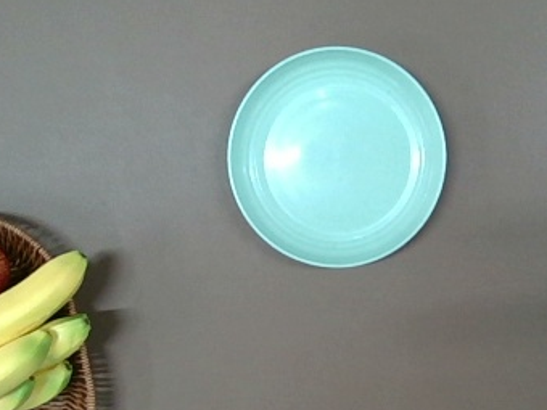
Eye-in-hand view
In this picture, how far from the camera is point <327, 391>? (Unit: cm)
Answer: Depth: 60.3 cm.
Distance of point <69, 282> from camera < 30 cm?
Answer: No.
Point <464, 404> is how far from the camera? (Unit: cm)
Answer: Around 58.6 cm.
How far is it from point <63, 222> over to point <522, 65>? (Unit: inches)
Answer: It comes to 18.1 in.
